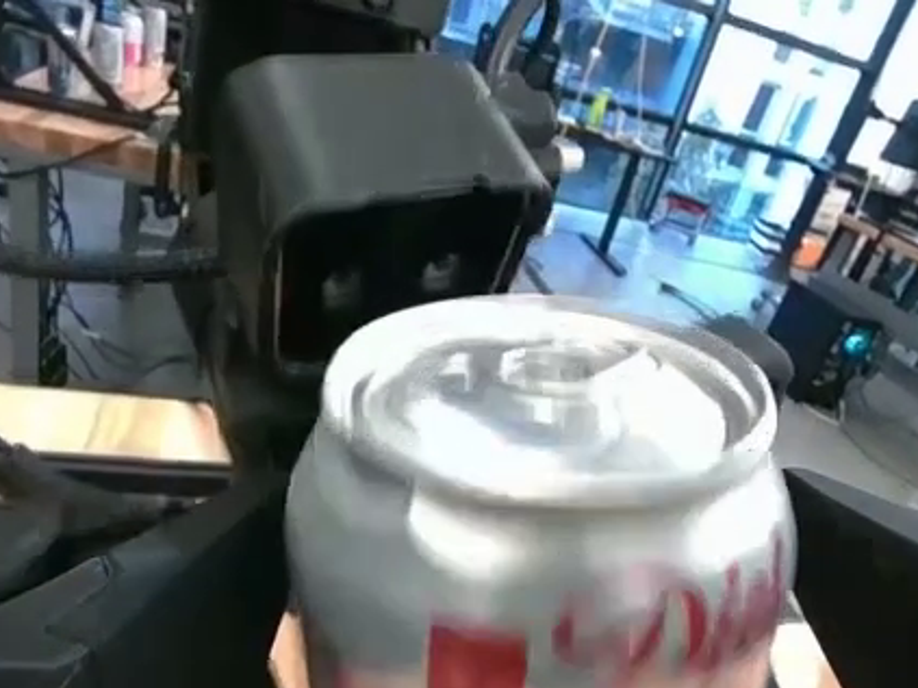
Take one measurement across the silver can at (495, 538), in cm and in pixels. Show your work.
True span ≈ 5.7 cm
Edges: (287, 538), (793, 538)
Span in pixels = 793 - 287 = 506 px
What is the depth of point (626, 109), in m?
4.366
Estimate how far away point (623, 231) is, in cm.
465.6
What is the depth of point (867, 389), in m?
3.452
